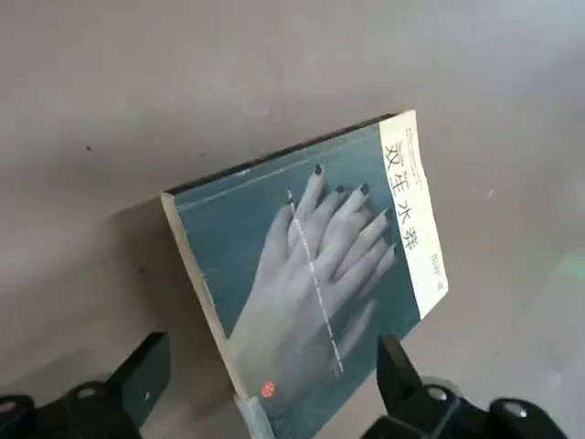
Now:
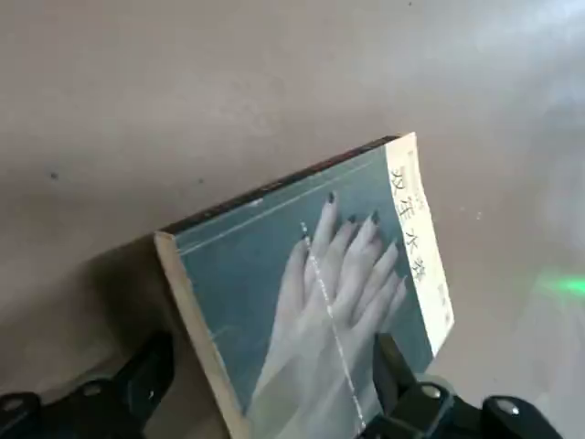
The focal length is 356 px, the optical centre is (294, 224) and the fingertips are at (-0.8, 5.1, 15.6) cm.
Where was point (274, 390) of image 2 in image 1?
[254, 323]
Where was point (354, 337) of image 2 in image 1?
[335, 292]
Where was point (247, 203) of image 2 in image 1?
[236, 173]
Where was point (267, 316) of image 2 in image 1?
[251, 265]
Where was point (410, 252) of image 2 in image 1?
[402, 222]
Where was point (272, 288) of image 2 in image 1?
[257, 243]
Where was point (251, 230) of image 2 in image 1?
[238, 194]
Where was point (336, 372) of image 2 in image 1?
[316, 319]
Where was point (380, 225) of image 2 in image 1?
[370, 196]
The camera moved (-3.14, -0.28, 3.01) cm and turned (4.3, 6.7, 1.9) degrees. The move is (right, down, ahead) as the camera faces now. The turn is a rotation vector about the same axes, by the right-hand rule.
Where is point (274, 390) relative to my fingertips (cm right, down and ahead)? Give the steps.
Same point in image 1: (254, 323)
Lens distortion: small
Corrected for the turn = (254, 323) rotated by (-4.3, -6.7, -1.9) degrees = (213, 357)
Disparity in x = 213 − 274 = -61 px
Pixels from centre = 213 − 294 = -81 px
Depth = (focal length × move right − pixels from centre × move ahead) ÷ disparity = (356 × (-3.14) − (-81) × 3.01) ÷ (-61) = (-1117.84 − (-243.81)) ÷ (-61) = -874.03 ÷ (-61) = 14.3 cm
Right of the camera = (x − centre x) × depth ÷ focal length = (274 − 294) × 14.3 ÷ 356 = -0.8 cm
Down from the camera = (y − centre y) × depth ÷ focal length = (390 − 224) × 14.3 ÷ 356 = 6.7 cm
Offset = (right, down, depth) − fingertips = (-0.8, 6.7, 14.3) − (-0.8, 5.1, 15.6) = (0.0, 1.6, -1.3) cm
Between the fingers? maybe
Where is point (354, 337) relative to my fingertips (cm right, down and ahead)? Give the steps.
Same point in image 1: (335, 292)
Lens distortion: small
Corrected for the turn = (335, 292) rotated by (-4.3, -6.7, -1.9) degrees = (296, 319)
Disparity in x = 296 − 354 = -58 px
Pixels from centre = 296 − 294 = 2 px
Depth = (focal length × move right − pixels from centre × move ahead) ÷ disparity = (356 × (-3.14) − 2 × 3.01) ÷ (-58) = (-1117.84 − 6.02) ÷ (-58) = -1123.86 ÷ (-58) = 19.4 cm
Right of the camera = (x − centre x) × depth ÷ focal length = (354 − 294) × 19.4 ÷ 356 = 3.3 cm
Down from the camera = (y − centre y) × depth ÷ focal length = (337 − 224) × 19.4 ÷ 356 = 6.2 cm
Offset = (right, down, depth) − fingertips = (3.3, 6.2, 19.4) − (-0.8, 5.1, 15.6) = (4.1, 1.1, 3.8) cm
Between the fingers? no
